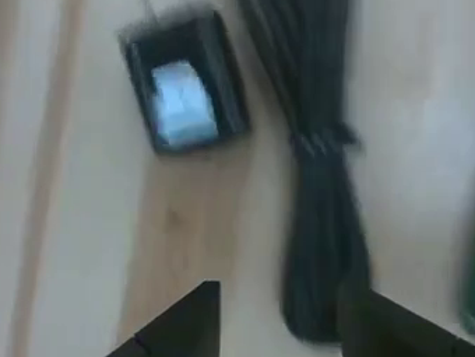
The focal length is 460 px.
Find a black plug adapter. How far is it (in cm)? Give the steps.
Pixel: (175, 46)
Edges: (166, 15), (207, 146)
Size in pixels = sqrt((207 - 166)**2 + (146 - 15)**2) = 137 px
Actual size ~ 3.9 cm
Distance = focal length * actual size / size in pixels = 460 * 3.9 / 137 = 13.1 cm
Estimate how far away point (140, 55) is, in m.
0.132
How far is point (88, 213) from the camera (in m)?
0.173
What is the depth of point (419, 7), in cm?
15.0
